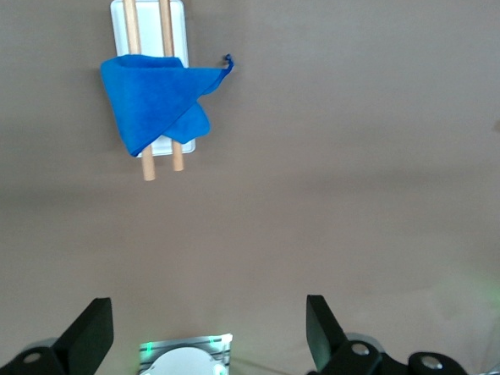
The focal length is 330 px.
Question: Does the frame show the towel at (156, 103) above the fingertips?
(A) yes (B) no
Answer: A

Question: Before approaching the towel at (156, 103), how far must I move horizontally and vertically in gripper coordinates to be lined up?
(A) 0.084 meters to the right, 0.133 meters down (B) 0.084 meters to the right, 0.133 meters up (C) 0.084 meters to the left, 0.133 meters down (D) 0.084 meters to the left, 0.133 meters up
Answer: D

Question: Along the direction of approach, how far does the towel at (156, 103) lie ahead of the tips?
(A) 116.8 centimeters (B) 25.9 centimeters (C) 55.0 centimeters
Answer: B

